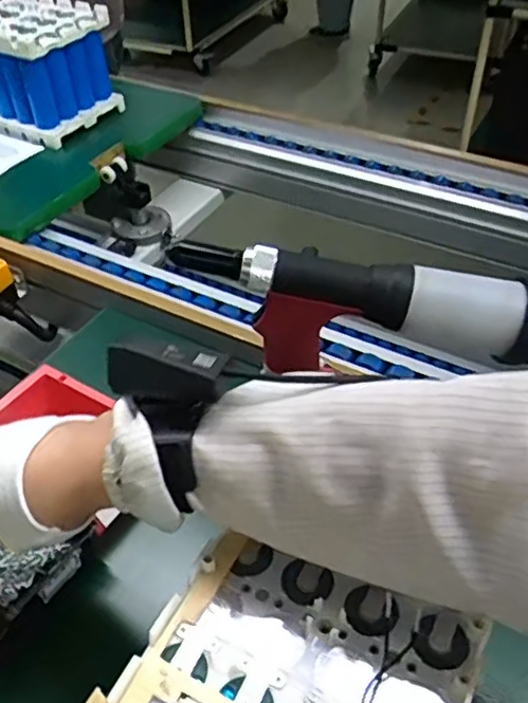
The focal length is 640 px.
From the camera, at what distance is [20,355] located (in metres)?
1.358

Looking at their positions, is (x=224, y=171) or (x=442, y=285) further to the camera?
(x=224, y=171)

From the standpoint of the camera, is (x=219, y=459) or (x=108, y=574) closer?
(x=219, y=459)

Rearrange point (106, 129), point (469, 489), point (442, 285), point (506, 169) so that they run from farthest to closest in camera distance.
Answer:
point (106, 129)
point (506, 169)
point (442, 285)
point (469, 489)

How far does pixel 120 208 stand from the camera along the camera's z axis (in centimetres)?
107.6

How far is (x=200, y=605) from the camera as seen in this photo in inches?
14.89

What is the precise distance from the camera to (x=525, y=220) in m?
0.964

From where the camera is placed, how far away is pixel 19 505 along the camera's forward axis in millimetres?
385

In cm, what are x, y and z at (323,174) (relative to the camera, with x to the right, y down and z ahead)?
(9.6, -28.6, 107.2)

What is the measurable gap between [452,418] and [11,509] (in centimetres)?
27.0

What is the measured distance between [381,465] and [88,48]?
3.191 ft

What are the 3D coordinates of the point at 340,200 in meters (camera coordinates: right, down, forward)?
(0.125, -0.247, 1.081)

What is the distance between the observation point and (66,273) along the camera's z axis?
32.91 inches

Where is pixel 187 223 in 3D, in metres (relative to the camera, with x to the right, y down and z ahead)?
(-0.149, -0.248, 1.268)

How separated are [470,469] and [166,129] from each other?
3.359 feet

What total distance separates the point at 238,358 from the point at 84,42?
2.073ft

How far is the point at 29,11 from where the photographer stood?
1080 millimetres

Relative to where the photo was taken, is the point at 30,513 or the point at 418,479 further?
the point at 30,513

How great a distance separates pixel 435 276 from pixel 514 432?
0.207m

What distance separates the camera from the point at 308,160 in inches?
42.50

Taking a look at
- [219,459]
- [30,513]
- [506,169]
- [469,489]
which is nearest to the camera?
[469,489]

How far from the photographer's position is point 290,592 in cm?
38.8

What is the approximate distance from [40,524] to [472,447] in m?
0.262
